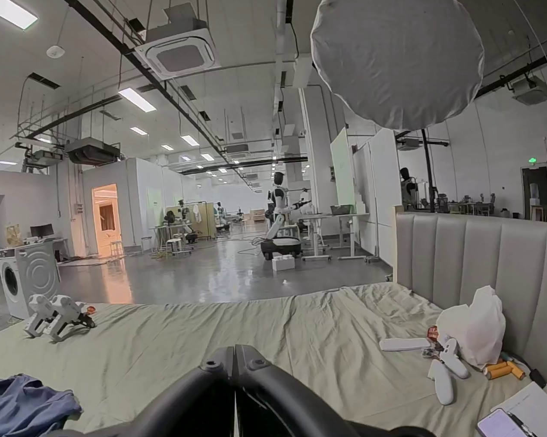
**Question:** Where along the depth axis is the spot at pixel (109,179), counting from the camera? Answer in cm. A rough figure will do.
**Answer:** 653

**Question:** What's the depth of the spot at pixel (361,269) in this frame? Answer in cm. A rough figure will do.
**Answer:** 324

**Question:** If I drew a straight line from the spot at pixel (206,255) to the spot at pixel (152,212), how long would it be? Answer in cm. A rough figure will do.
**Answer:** 288

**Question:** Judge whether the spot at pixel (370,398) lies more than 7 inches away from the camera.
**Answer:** yep

